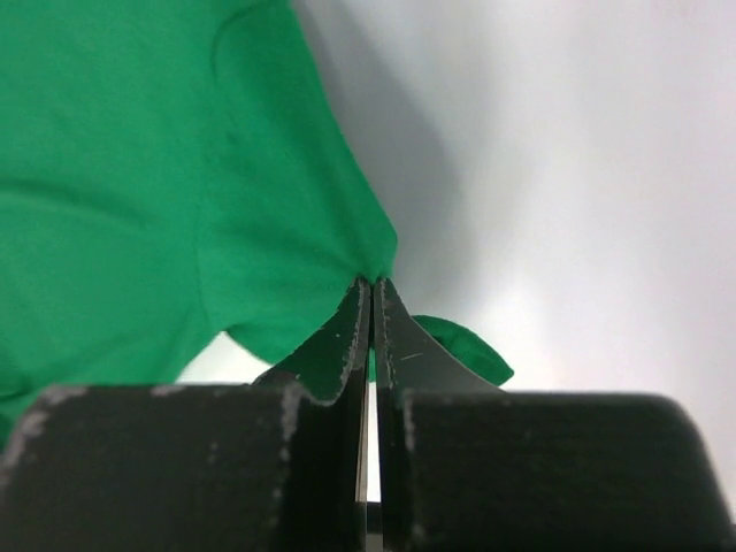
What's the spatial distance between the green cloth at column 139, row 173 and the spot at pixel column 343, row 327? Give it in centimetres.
18.7cm

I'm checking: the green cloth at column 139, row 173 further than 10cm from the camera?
Yes

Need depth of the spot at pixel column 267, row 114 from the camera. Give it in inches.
8.2in

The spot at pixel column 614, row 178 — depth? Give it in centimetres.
20.6cm

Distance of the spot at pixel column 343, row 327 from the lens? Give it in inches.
4.4in

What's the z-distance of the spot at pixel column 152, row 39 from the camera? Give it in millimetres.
206mm

